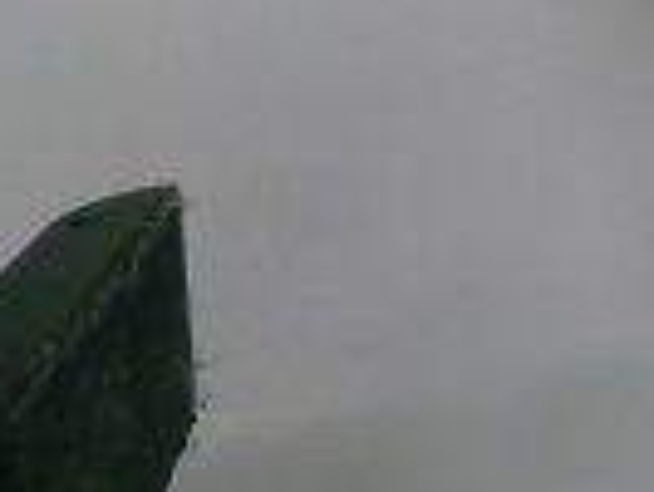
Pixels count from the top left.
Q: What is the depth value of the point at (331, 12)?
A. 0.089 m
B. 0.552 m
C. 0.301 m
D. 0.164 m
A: D
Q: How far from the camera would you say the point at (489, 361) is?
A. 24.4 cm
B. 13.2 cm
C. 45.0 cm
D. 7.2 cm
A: B
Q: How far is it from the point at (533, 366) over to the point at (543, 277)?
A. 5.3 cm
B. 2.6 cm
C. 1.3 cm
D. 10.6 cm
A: C
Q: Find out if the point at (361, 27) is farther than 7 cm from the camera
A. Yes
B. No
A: A
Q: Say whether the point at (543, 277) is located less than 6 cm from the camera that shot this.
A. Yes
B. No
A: B
